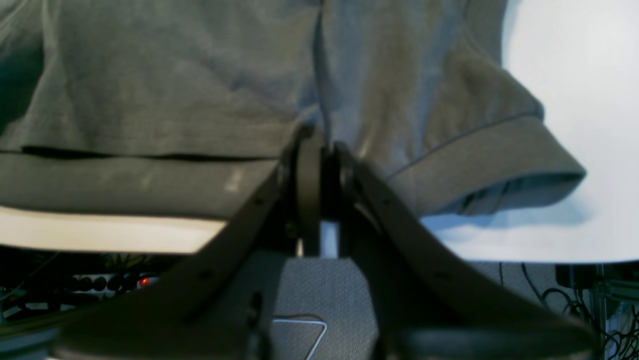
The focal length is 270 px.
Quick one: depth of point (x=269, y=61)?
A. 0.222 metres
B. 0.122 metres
B
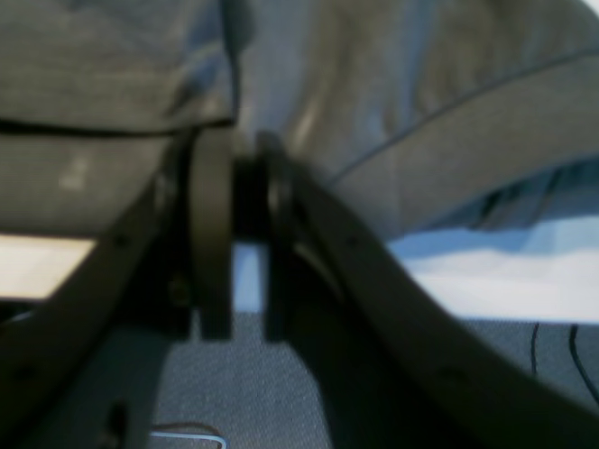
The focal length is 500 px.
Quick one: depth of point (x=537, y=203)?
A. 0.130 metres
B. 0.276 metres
A
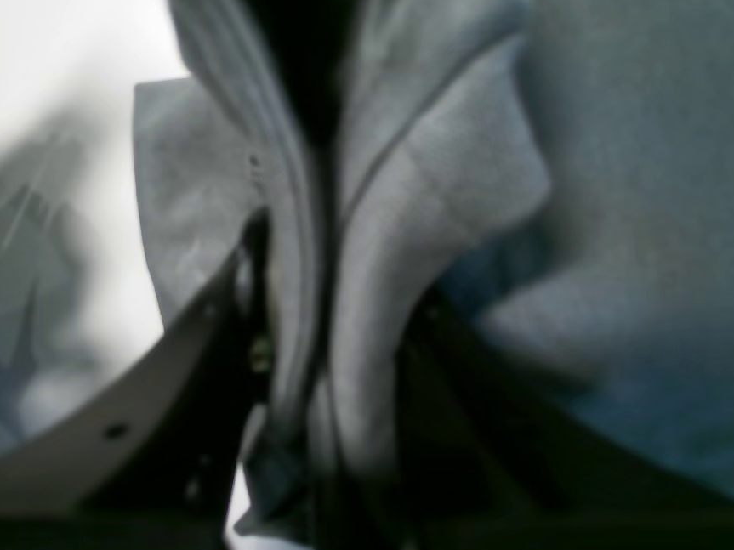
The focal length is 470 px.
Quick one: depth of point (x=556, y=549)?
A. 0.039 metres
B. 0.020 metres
A
